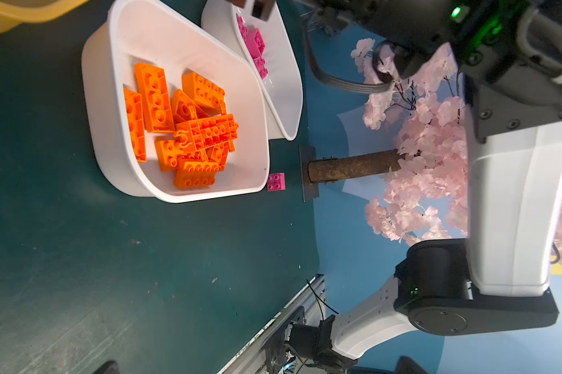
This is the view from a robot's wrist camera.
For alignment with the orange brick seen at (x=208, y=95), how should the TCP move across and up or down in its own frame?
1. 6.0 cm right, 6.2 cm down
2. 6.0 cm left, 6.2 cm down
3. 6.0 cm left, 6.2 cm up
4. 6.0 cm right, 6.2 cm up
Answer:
3
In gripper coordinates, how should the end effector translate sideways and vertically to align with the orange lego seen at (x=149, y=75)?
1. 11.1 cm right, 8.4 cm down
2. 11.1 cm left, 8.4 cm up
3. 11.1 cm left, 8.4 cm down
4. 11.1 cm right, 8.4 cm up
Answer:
2
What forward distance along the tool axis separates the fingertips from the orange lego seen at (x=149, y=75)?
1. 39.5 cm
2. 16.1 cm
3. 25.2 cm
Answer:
3
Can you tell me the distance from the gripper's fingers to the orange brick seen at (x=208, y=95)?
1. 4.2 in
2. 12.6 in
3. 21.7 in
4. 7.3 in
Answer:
2
